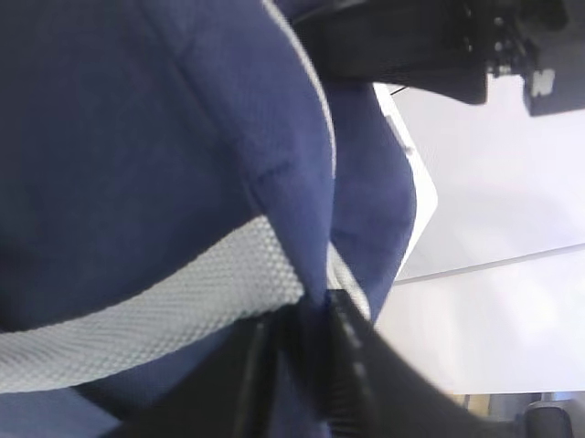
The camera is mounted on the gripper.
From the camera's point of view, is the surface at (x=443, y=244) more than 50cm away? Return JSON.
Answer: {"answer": true}
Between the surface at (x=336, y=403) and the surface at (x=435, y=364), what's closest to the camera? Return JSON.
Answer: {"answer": "surface at (x=336, y=403)"}
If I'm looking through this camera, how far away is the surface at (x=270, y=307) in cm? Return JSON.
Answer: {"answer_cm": 10.1}
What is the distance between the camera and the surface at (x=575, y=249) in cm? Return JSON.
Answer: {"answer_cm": 83.7}
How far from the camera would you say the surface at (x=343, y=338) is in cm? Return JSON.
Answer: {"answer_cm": 9.0}
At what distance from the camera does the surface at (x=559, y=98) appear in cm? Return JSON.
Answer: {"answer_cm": 16.8}
